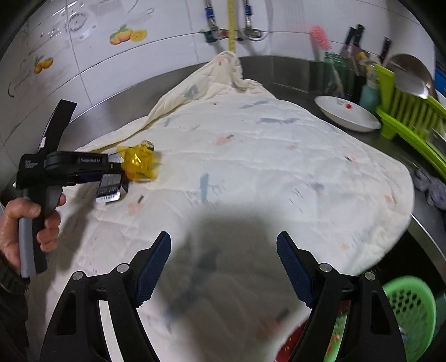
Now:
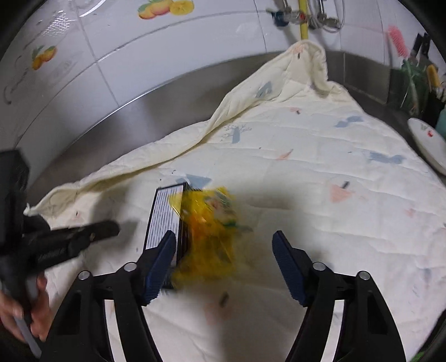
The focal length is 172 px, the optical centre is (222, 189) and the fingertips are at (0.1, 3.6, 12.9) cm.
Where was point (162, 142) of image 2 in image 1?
[119, 130]
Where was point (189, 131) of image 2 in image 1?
[137, 121]
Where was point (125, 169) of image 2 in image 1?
[93, 147]
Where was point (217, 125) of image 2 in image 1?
[156, 117]
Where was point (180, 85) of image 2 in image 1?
[134, 91]
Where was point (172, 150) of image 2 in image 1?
[125, 134]
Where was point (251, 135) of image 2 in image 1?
[177, 120]
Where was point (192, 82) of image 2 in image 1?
[141, 89]
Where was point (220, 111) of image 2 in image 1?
[157, 107]
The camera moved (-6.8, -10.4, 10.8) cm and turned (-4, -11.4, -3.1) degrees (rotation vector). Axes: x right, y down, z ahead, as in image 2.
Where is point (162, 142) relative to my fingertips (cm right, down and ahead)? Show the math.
Match in image 1: (119, 130)
Lens distortion: too large to triangulate
Depth ≈ 28.0 cm
Right of the camera ≈ -10.4 cm
Down from the camera ≈ -8.3 cm
Offset = (right, down, depth) - fingertips = (-10.4, -8.3, 28.0) - (0.1, 3.6, 12.9) = (-10.5, -11.9, 15.1) cm
Between the fingers? no
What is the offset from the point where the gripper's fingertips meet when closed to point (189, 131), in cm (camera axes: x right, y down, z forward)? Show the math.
Match in image 1: (137, 121)
Lens distortion: too large to triangulate
Depth ≈ 28.1 cm
Right of the camera ≈ -5.7 cm
Down from the camera ≈ -10.1 cm
Offset = (right, down, depth) - fingertips = (-5.7, -10.1, 28.1) - (0.1, 3.6, 12.9) = (-5.8, -13.7, 15.2) cm
Between the fingers? no
